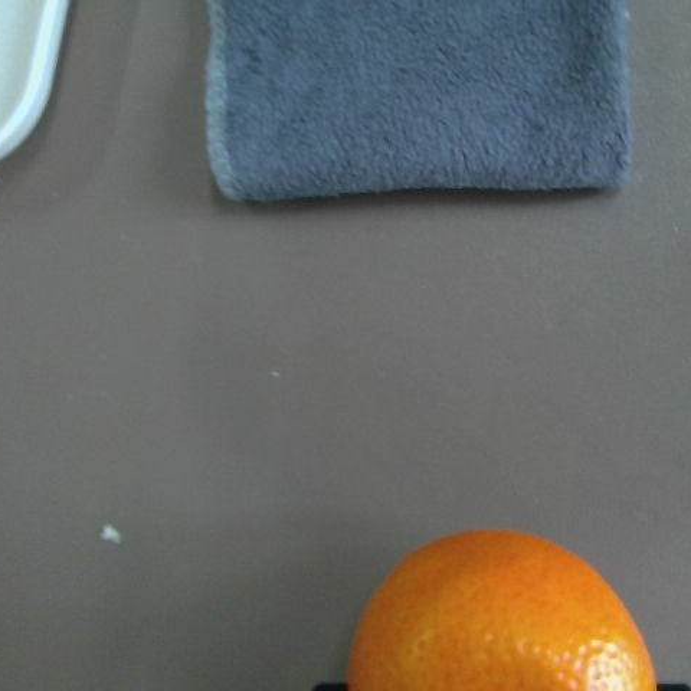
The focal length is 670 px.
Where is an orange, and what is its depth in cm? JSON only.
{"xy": [487, 611], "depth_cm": 12.4}
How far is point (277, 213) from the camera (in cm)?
21.2
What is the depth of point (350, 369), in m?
0.207
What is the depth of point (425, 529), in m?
0.203
